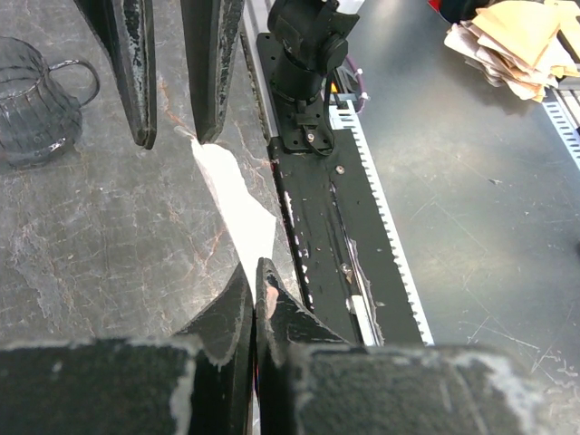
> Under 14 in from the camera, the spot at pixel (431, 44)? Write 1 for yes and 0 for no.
0
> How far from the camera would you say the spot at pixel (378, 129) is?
Estimated at 542 mm.
